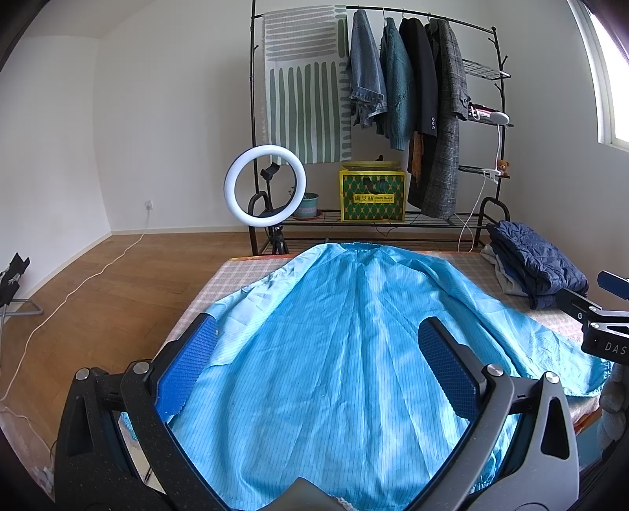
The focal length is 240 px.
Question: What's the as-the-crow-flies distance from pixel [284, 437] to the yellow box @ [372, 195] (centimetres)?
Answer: 111.9cm

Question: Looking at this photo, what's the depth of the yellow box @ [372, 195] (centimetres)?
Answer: 118.8cm

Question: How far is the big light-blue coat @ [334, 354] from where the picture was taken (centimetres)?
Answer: 40.9cm

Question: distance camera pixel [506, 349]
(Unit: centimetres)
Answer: 32.2cm

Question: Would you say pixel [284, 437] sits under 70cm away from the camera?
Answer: yes

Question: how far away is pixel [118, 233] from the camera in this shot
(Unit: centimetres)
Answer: 213.9cm

